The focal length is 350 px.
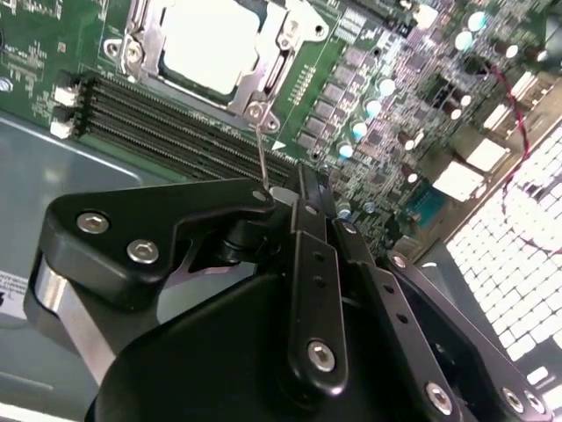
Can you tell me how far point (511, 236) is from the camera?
161 millimetres

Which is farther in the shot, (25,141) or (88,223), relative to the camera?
(25,141)

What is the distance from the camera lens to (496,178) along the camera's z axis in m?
0.18

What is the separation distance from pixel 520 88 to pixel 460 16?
1.86 inches

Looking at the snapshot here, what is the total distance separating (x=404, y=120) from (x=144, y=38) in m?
0.15

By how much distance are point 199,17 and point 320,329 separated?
0.524 ft

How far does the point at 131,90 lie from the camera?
194 mm

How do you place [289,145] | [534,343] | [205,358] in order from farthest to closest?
[289,145] → [534,343] → [205,358]

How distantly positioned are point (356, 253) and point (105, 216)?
7.3 centimetres

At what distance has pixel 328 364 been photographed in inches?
2.46

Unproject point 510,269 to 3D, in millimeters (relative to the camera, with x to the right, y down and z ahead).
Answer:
(103, 27, 154)

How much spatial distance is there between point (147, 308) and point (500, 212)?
0.561 feet

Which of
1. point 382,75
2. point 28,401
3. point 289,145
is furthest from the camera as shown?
point 289,145

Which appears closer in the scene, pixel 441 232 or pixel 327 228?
pixel 327 228

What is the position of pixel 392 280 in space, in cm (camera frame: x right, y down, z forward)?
(3.2, 2.0, 9.9)

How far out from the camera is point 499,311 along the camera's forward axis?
0.15 metres

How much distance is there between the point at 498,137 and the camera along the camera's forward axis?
18.1 cm

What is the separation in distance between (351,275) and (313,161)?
0.12 m

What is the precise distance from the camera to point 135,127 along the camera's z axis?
8.04 inches

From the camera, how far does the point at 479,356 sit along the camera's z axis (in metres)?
0.09

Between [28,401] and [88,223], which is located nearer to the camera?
[88,223]

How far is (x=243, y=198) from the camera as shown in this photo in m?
0.11

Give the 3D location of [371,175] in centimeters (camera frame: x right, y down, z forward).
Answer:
(5.7, -2.1, 21.8)
